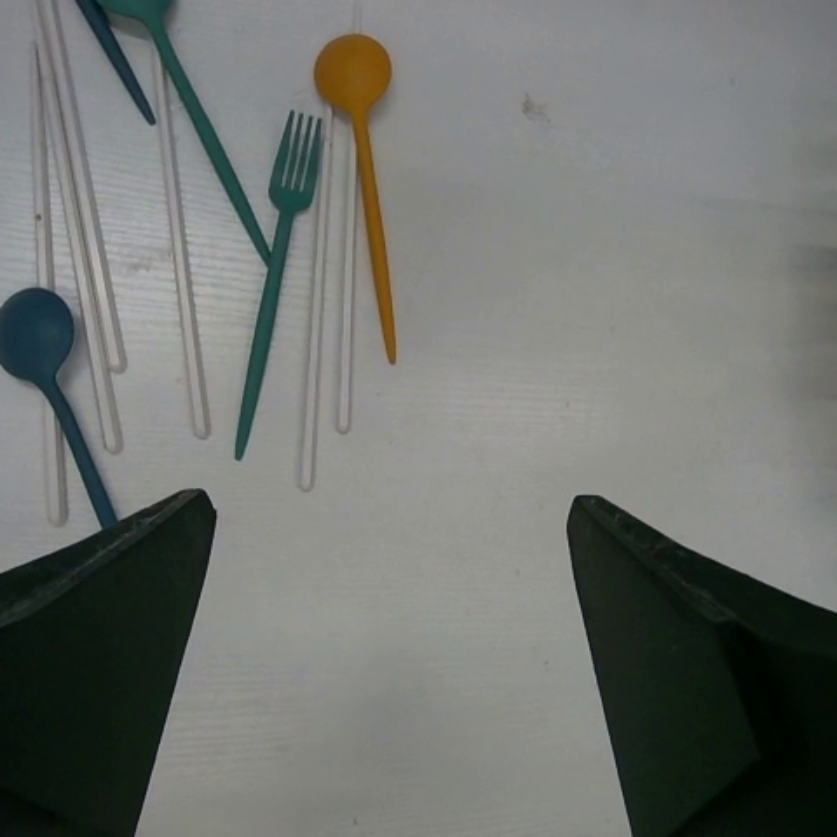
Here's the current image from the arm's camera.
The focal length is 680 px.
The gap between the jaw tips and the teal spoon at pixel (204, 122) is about two hundred seventy-eight millimetres.
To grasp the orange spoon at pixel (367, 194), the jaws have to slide left.
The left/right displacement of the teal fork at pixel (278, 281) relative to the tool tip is sixty-five millimetres to the left.
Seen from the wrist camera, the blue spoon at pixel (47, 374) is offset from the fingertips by one hundred sixty-four millimetres to the left.
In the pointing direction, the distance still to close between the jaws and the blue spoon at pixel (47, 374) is one hundred thirty-four millimetres.
